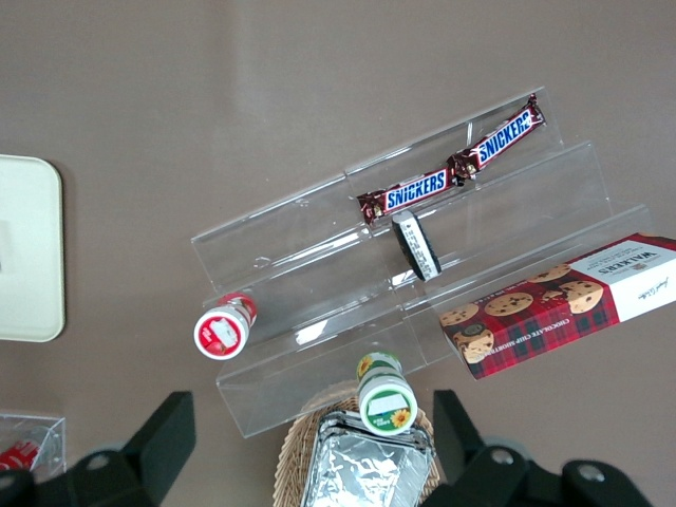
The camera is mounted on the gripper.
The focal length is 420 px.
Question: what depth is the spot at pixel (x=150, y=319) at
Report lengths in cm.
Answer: About 59cm

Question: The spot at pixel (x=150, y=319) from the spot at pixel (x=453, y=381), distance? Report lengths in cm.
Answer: About 44cm

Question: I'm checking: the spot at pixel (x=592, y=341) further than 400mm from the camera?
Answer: Yes

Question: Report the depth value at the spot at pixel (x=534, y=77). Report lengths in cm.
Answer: About 56cm

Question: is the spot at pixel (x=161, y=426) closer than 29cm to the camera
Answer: Yes

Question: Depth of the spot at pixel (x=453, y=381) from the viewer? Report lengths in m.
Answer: About 0.62m

